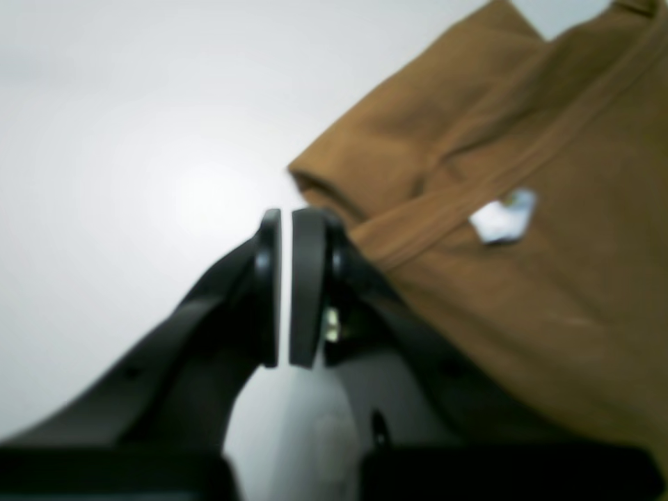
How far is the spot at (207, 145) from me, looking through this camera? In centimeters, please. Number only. 17.6
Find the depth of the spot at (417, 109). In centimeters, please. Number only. 17.6
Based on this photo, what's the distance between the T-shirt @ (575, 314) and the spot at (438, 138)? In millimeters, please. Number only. 93
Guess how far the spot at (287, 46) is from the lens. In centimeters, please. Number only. 18.2
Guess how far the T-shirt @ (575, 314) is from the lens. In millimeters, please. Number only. 163
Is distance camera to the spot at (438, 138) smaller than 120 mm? No.
